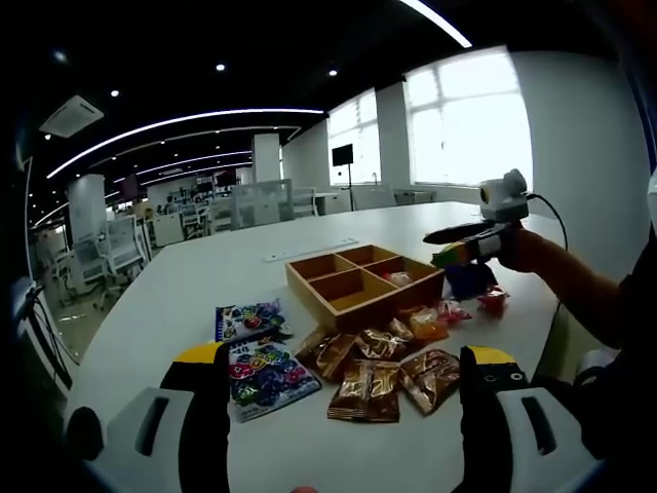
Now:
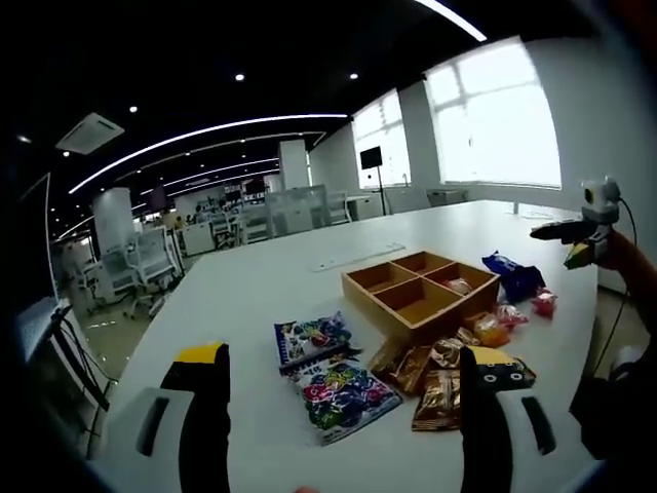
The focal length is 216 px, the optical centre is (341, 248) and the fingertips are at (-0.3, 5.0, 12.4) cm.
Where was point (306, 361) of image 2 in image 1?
[237, 341]
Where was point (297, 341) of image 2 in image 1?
[231, 322]
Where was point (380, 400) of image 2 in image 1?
[298, 382]
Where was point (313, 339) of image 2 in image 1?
[246, 321]
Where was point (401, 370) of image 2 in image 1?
[323, 355]
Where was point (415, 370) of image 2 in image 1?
[336, 357]
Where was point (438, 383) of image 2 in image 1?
[358, 373]
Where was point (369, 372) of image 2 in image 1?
[292, 355]
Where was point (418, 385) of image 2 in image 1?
[337, 372]
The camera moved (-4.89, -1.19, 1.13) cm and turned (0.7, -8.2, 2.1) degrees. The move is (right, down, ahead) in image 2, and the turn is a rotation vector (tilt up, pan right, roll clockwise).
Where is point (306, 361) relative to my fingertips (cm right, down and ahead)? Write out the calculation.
In image 1: (237, 341)
Lens distortion: too large to triangulate
Depth ≈ 22.7 cm
Right of the camera ≈ -4.1 cm
Down from the camera ≈ 13.2 cm
Offset = (right, down, depth) − fingertips = (-4.1, 13.2, 22.7) − (-0.3, 5.0, 12.4) = (-3.8, 8.2, 10.3) cm
Between the fingers? no
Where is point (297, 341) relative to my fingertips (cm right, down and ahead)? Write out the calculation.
In image 1: (231, 322)
Lens distortion: too large to triangulate
Depth ≈ 25.7 cm
Right of the camera ≈ -5.8 cm
Down from the camera ≈ 12.0 cm
Offset = (right, down, depth) − fingertips = (-5.8, 12.0, 25.7) − (-0.3, 5.0, 12.4) = (-5.5, 7.0, 13.3) cm
Between the fingers? no
